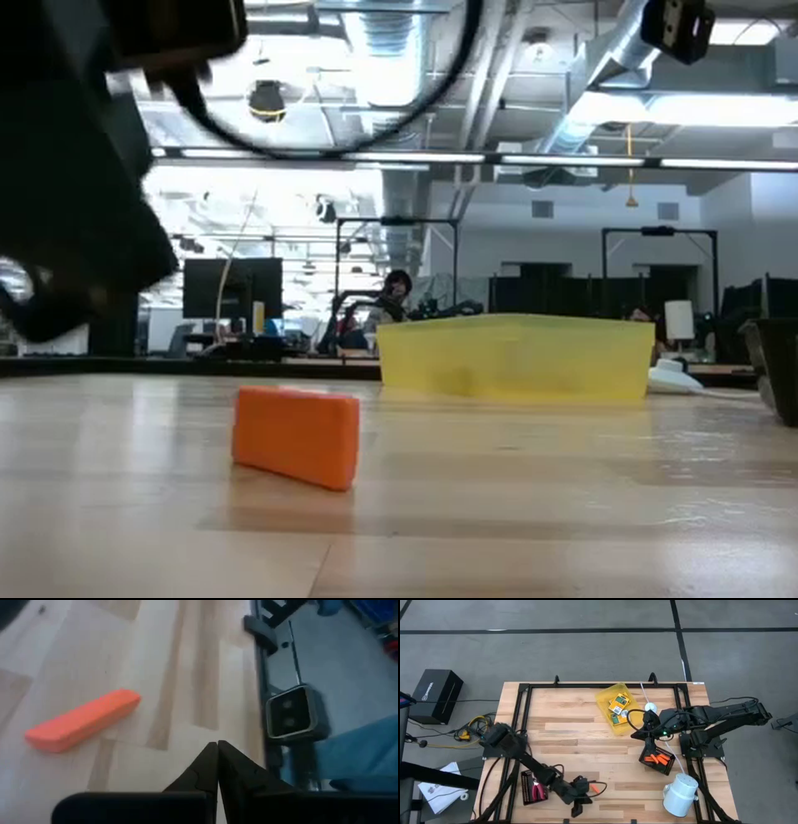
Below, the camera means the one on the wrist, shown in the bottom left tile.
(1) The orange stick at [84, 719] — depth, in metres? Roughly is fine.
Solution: 0.11 m
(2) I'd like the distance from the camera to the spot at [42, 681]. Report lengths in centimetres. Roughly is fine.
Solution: 12 cm
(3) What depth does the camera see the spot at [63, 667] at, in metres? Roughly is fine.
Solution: 0.13 m
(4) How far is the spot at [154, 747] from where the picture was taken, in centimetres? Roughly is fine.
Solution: 14 cm
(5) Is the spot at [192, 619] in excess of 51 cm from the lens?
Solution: nope
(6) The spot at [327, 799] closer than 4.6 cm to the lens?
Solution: yep
